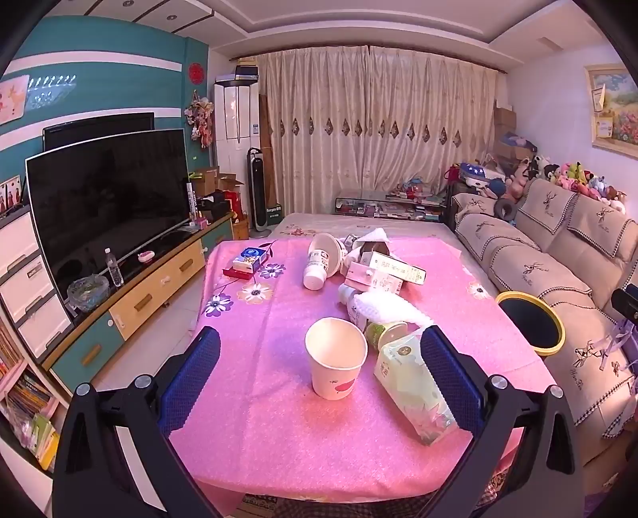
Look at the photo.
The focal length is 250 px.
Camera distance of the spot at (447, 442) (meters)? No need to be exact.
0.20 m
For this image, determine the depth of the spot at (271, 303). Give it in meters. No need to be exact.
0.44 m
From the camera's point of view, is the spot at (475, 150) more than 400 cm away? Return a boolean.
False
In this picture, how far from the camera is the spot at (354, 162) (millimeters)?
2816 mm
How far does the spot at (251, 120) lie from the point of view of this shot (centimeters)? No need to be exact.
230 cm
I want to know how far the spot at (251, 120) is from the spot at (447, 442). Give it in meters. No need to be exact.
2.87 m
